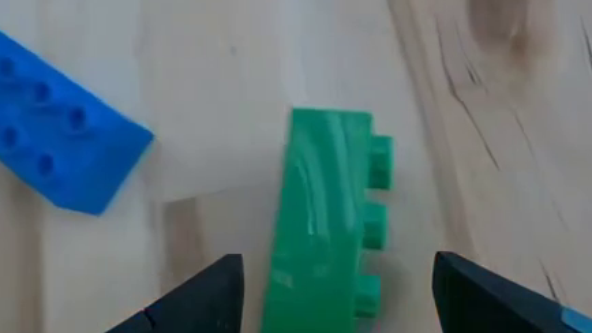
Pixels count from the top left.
**How far should the hand move laterally to line up with the blue block seen at <36, 120> (meters)? Number only. Positive means right.**
-0.088

**How far do the arm's fingertips sit from the green block seen at <326, 255> (meters)? Number only.**
0.014

**how far do I still have to push forward to be even with the blue block seen at <36, 120>
Report lengths in meters. Number only.**
0.031

